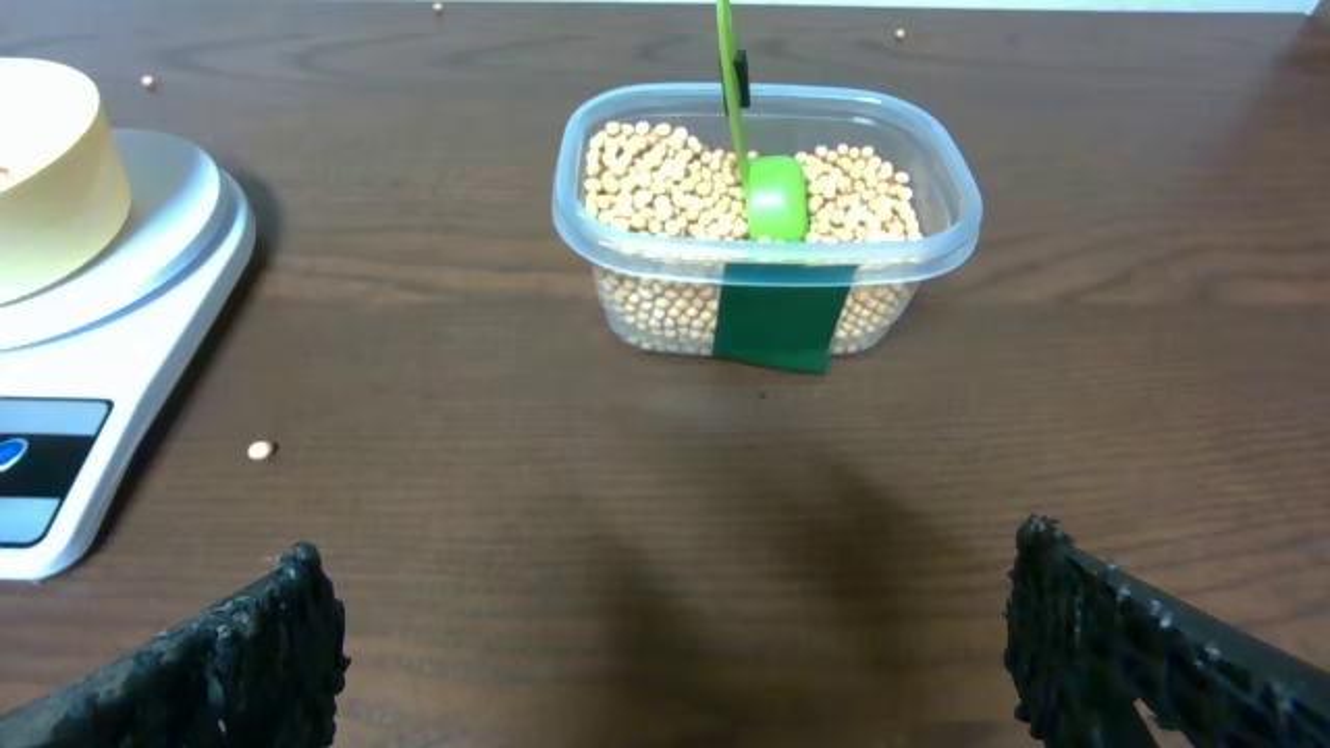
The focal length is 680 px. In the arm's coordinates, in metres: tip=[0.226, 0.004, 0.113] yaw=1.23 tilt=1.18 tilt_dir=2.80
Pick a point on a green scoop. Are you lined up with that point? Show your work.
Green scoop: at (774, 198)
Going straight down, the gripper lands: below the picture
Offset right in the picture ≈ 0.046 m
Offset up in the picture ≈ 0.204 m
Picture right, in the arm's axes = (cos(yaw), sin(yaw)) = (cos(1.23), sin(1.23)) = (0.334, 0.942)
Picture up, in the arm's axes = (-sin(yaw), cos(yaw)) = (-0.942, 0.334)
Move = offset right × picture right + offset up × picture up = 0.046 × (0.334, 0.942) + 0.204 × (-0.942, 0.334) = (-0.177, 0.111) m
Target = tip + move = (0.226, 0.004) + (-0.177, 0.111) = (0.049, 0.115) m
Distance to move = √((-0.177)² + 0.111²) = 0.209 m
Lined up (within 0.02 m)? 0.209 ≥ 0.02, so no
